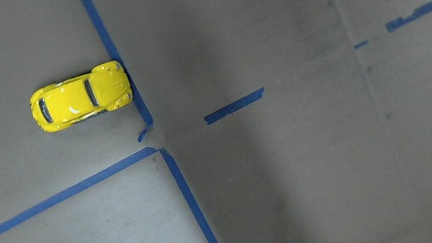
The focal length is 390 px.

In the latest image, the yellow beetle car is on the left.
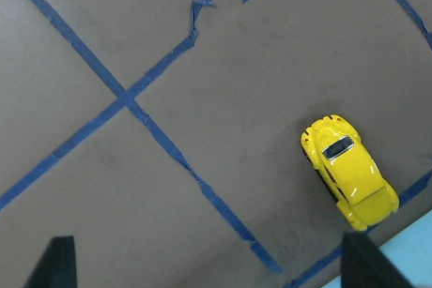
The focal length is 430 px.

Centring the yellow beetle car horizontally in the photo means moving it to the left.
